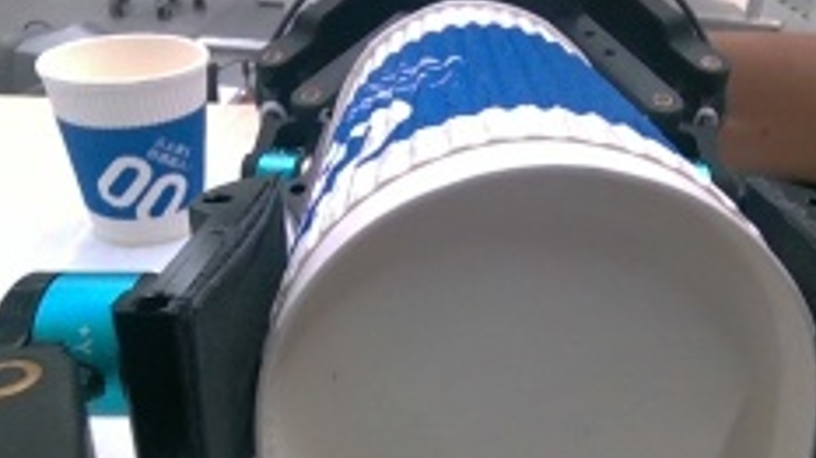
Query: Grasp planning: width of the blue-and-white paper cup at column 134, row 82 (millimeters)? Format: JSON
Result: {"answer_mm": 64}
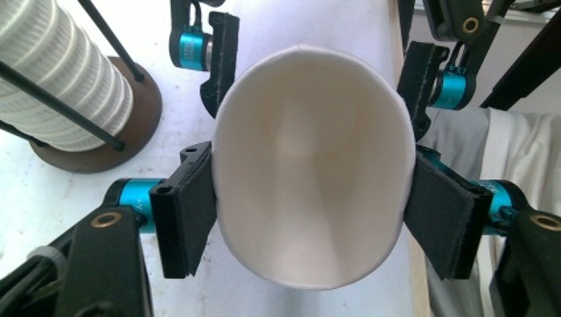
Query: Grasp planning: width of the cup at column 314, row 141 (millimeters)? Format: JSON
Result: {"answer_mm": 61}
